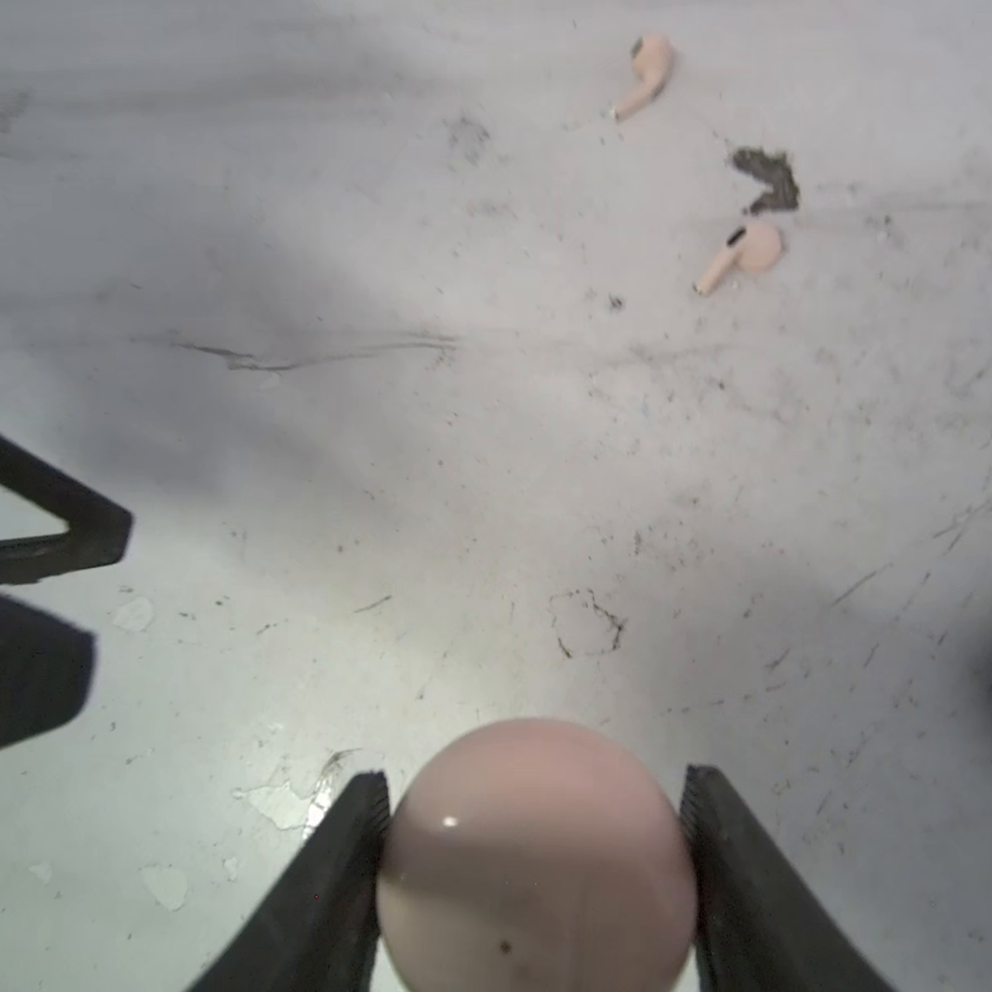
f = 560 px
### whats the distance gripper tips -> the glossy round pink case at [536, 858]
20 millimetres

